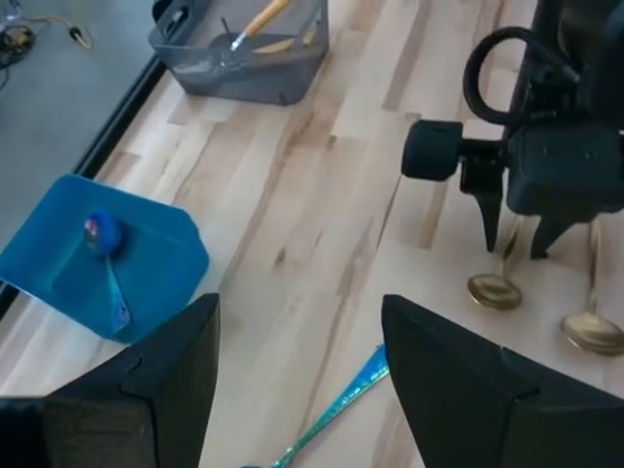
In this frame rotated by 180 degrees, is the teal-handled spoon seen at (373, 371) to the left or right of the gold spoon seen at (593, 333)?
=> right
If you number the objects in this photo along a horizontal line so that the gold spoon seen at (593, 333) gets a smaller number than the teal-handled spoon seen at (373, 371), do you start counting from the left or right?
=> right
